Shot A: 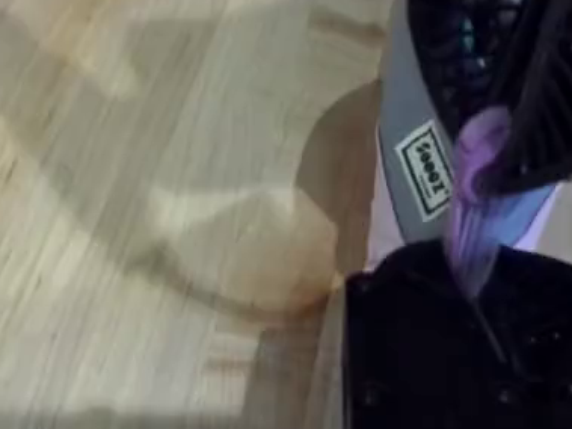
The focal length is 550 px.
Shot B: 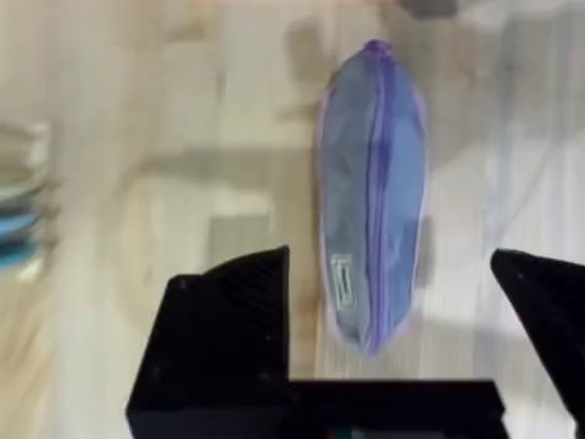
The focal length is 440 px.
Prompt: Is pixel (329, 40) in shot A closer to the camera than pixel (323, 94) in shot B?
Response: yep

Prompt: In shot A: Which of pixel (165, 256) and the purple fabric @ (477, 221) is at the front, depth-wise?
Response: the purple fabric @ (477, 221)

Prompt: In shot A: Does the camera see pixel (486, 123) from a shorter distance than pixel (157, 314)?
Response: yep

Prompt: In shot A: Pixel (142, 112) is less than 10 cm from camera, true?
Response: nope

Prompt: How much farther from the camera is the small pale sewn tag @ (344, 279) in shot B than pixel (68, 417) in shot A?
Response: 10.0 cm

